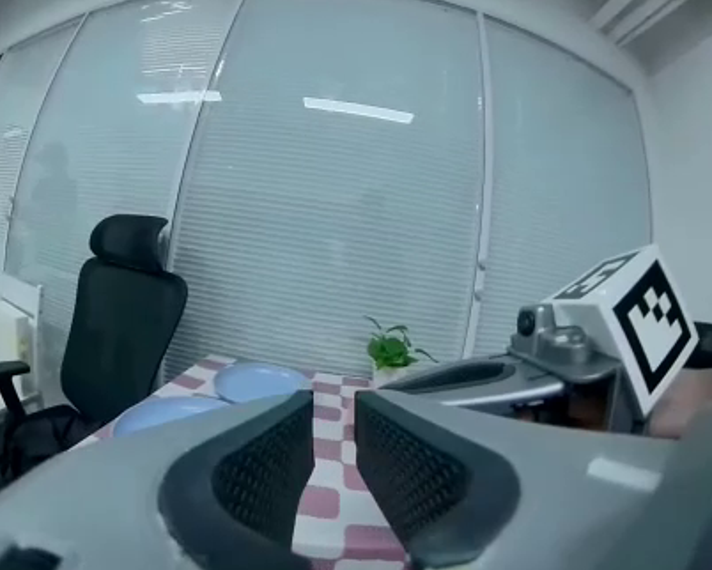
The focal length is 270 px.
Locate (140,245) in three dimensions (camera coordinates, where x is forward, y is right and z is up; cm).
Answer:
(66.5, -65.6, 11.2)

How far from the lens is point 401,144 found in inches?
34.73

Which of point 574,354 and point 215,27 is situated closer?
point 574,354

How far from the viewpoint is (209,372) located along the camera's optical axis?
689 millimetres

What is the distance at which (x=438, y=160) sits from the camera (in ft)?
2.947

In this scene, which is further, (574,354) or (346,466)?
(346,466)

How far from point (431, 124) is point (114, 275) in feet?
4.118

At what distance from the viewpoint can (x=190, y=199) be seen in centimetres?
82.4

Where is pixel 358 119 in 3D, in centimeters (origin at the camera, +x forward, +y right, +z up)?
(86.2, 1.8, 59.8)

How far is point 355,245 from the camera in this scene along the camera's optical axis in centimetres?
89.2

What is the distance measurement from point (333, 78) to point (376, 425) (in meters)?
1.121

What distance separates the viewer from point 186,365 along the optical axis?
0.859 meters

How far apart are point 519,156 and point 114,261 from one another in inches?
61.10

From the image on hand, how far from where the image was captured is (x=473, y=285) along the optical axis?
92.2 cm

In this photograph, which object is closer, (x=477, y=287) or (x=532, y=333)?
(x=532, y=333)

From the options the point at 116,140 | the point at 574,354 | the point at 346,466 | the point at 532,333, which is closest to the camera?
the point at 574,354

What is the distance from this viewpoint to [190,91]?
775mm

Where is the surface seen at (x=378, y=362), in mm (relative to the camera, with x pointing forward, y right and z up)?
(741, 63, -216)

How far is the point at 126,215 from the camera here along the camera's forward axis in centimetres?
70.8

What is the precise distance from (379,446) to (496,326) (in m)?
1.003

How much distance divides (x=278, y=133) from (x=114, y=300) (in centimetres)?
80.9

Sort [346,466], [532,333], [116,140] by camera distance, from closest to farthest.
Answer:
1. [532,333]
2. [346,466]
3. [116,140]

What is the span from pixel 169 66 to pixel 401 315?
1.401 meters
